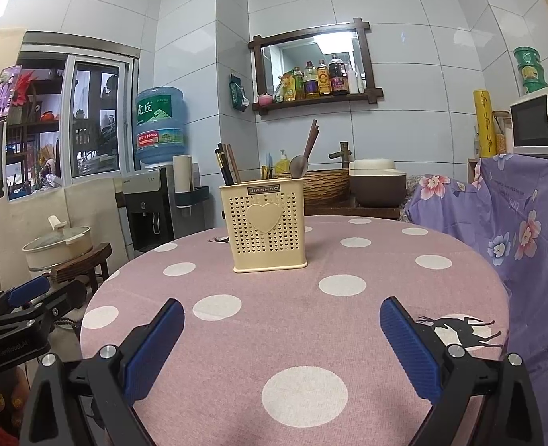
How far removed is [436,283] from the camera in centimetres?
30.0

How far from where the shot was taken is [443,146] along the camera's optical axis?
3.563ft

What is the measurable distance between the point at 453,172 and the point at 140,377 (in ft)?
4.989

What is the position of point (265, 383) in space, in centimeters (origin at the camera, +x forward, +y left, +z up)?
(18.3, 0.9, -14.1)

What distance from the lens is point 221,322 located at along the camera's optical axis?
28.3 centimetres

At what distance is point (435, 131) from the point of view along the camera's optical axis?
108.4 centimetres

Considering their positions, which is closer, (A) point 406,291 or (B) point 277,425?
(B) point 277,425

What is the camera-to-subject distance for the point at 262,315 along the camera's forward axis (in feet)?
0.962

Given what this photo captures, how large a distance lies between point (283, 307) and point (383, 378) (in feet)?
0.545

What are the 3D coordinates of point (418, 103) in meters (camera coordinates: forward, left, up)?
(1.082, -0.805, 0.677)

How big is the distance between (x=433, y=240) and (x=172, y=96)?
4.012ft

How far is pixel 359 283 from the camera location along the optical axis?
34.2 cm

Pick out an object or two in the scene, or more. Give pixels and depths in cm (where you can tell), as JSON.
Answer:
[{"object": "basket", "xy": [326, 184], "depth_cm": 100.9}, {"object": "purple floral cloth", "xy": [540, 227]}]

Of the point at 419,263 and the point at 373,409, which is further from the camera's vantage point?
the point at 419,263

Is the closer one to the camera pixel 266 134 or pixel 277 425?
pixel 277 425

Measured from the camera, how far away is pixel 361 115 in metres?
1.231

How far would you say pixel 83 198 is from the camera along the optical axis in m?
0.904

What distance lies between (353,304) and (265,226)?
195mm
